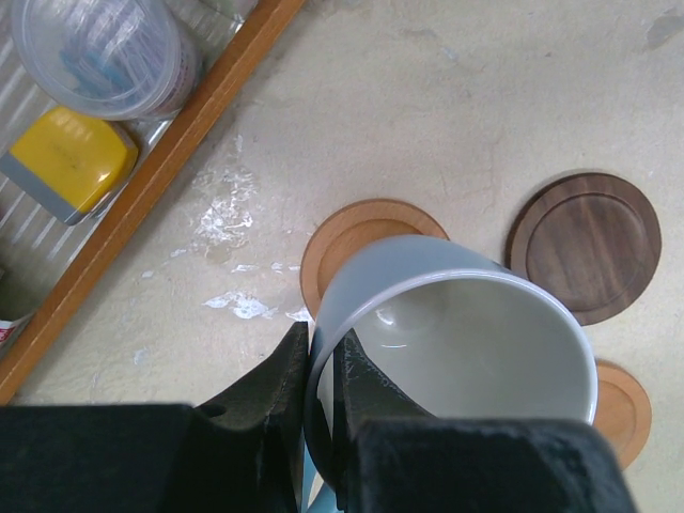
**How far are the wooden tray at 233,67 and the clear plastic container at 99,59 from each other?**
5.5cm

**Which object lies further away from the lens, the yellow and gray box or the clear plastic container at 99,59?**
The yellow and gray box

